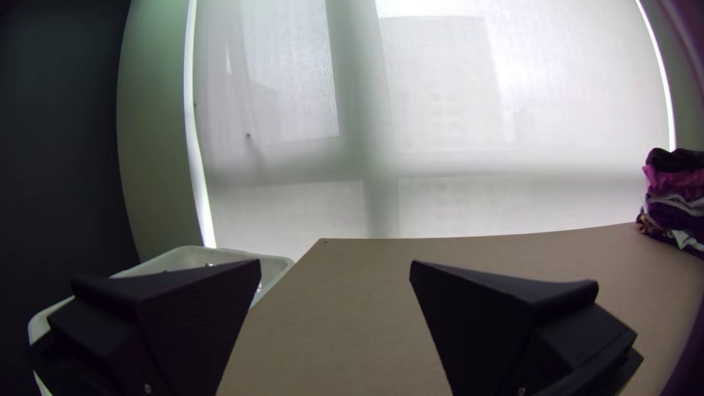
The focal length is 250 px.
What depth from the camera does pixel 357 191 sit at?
2.057 feet

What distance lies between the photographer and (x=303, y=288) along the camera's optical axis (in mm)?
386

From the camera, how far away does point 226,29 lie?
59.2 cm

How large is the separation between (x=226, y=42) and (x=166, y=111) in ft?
1.053

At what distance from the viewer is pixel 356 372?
0.208m

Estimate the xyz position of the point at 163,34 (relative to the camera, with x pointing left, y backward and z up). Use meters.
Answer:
(0.662, -0.644, 0.650)

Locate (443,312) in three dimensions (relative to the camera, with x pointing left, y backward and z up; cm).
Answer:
(-3.8, -7.7, -3.9)

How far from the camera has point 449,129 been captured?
1.772 ft

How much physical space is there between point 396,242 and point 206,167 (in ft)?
1.962

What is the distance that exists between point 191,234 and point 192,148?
0.973ft

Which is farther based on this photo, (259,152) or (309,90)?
(259,152)

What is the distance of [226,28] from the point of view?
59.2 centimetres

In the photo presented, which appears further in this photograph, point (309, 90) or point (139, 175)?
point (139, 175)

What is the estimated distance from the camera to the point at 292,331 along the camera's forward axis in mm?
281

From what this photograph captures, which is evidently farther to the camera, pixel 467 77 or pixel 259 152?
pixel 259 152

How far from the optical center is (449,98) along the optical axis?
520 millimetres

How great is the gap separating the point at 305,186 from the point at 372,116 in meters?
0.245

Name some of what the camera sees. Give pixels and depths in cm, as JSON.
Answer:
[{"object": "broad white translucent blind", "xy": [441, 109], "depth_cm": 53.3}]
